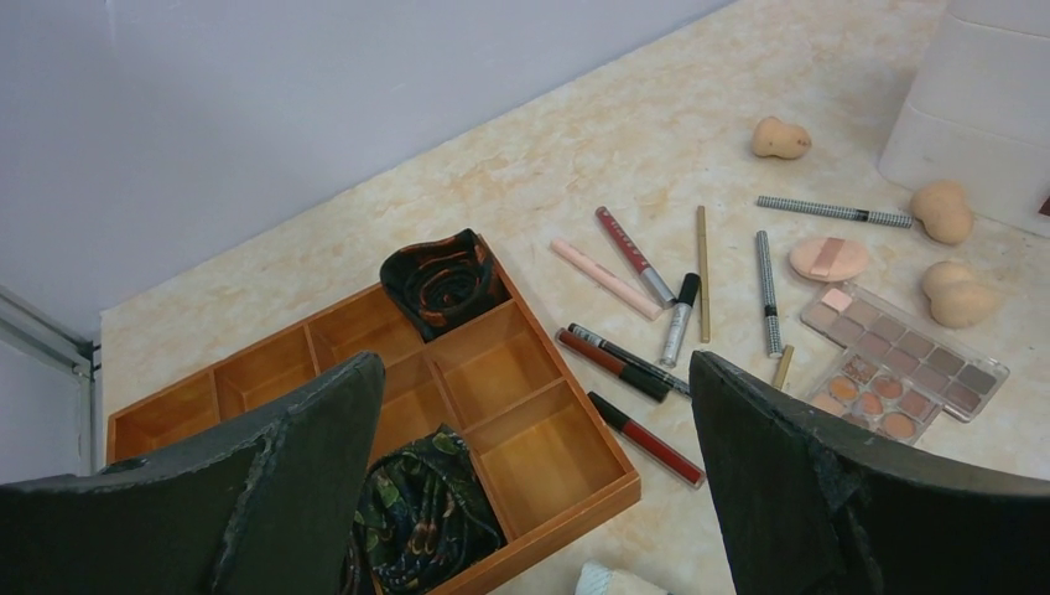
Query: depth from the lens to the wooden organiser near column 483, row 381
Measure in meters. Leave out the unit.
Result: 0.446
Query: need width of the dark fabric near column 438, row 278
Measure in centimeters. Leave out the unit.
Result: 8.4
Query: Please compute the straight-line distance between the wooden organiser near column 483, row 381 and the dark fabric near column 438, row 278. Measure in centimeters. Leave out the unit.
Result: 9.7
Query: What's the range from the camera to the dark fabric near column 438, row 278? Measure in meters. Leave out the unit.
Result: 0.464
